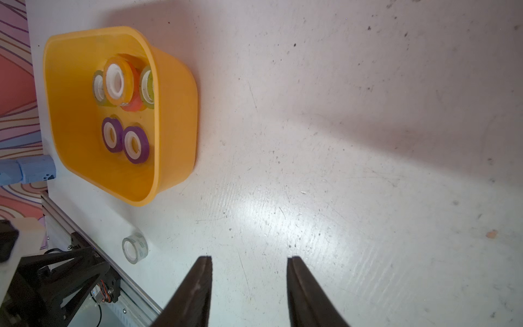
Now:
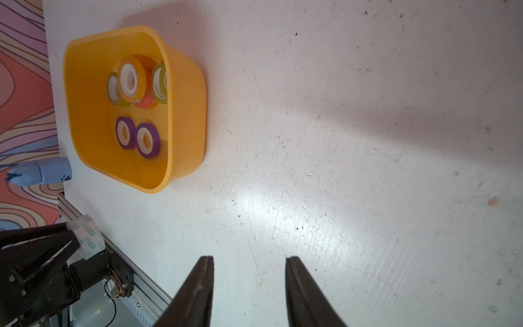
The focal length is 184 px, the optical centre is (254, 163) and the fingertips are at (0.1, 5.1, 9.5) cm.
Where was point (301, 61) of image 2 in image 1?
[299, 74]
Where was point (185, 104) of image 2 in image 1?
[174, 113]
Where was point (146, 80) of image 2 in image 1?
[133, 82]
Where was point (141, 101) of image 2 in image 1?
[128, 104]
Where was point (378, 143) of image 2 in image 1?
[376, 166]
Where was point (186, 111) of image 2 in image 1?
[175, 121]
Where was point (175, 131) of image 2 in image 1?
[162, 138]
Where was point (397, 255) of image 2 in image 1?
[391, 281]
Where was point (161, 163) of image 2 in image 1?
[149, 169]
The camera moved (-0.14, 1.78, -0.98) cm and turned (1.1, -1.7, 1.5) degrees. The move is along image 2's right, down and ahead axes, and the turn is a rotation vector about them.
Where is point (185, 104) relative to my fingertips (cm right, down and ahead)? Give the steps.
In image 1: (174, 113)
Lens distortion: small
Corrected for the turn = (174, 113) rotated by (-1.1, 1.7, -1.5) degrees = (180, 119)
Disparity in y = 119 - 104 = 15 px
Pixels from centre = 119 - 163 = -44 px
Depth = (focal length * move down - pixels from centre * move ahead) / disparity = (184 * 1.78 - (-44) * (-0.98)) / 15 = (327.52 - 43.12) / 15 = 284.4 / 15 = 19.0 cm
Right of the camera ~ -7.2 cm
Down from the camera ~ -5.7 cm
From the fingertips = (right, down, depth) - fingertips = (-7.2, -5.7, 19.0) - (0.1, 5.1, 9.5) = (-7.3, -10.8, 9.5) cm
Between the fingers? no
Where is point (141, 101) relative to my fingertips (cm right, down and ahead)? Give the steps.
In image 1: (128, 104)
Lens distortion: small
Corrected for the turn = (128, 104) rotated by (-1.1, 1.7, -1.5) degrees = (135, 112)
Disparity in y = 112 - 101 = 11 px
Pixels from centre = 112 - 163 = -51 px
Depth = (focal length * move down - pixels from centre * move ahead) / disparity = (184 * 1.78 - (-51) * (-0.98)) / 11 = (327.52 - 49.98) / 11 = 277.54 / 11 = 25.2 cm
Right of the camera ~ -15.5 cm
Down from the camera ~ -7.9 cm
From the fingertips = (right, down, depth) - fingertips = (-15.5, -7.9, 25.2) - (0.1, 5.1, 9.5) = (-15.6, -13.0, 15.7) cm
Between the fingers? no
